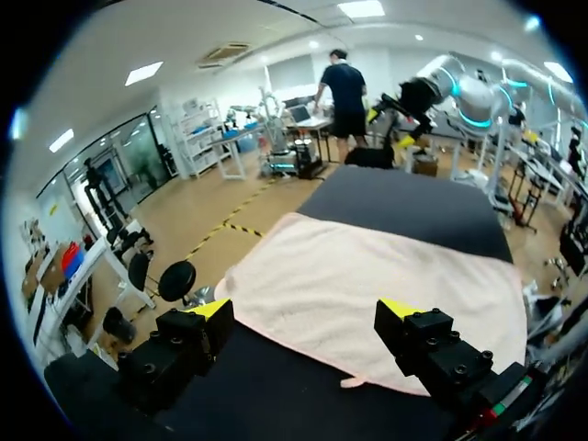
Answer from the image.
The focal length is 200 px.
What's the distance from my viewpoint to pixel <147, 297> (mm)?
1117

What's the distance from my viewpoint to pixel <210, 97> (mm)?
2842

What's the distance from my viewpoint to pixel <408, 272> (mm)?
352

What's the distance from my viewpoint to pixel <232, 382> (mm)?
235

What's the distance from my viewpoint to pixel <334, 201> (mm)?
609

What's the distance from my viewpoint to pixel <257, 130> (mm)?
2589

